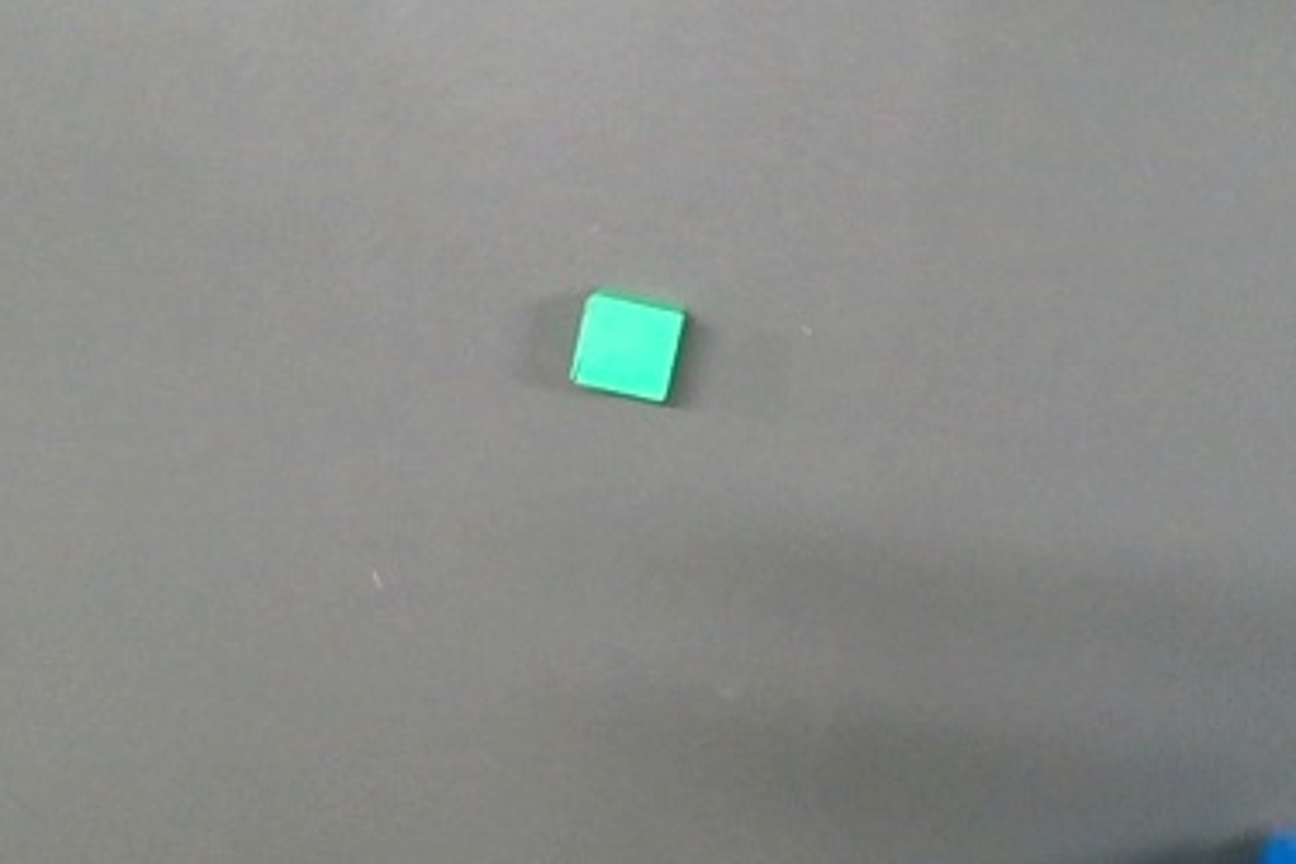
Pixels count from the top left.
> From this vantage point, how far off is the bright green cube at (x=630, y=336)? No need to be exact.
Somewhere near 54 centimetres.
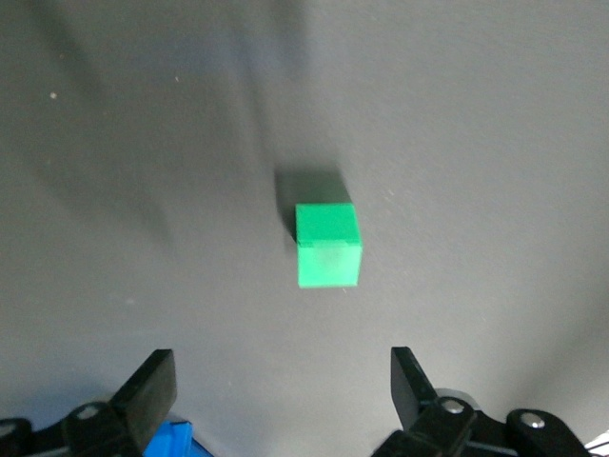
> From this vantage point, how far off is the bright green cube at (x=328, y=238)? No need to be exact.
Somewhere near 20 centimetres.
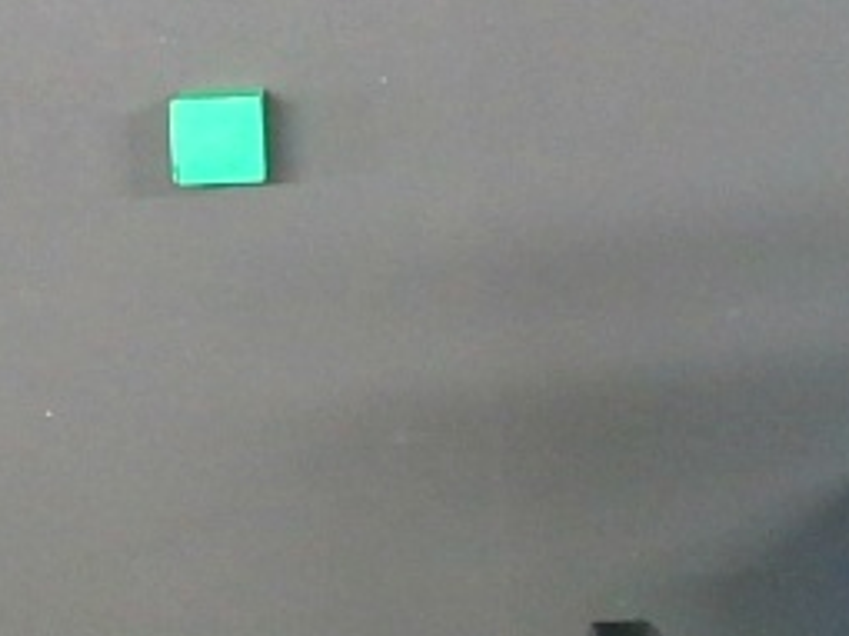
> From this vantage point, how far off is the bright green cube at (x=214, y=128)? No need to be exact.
Somewhere near 54 centimetres.
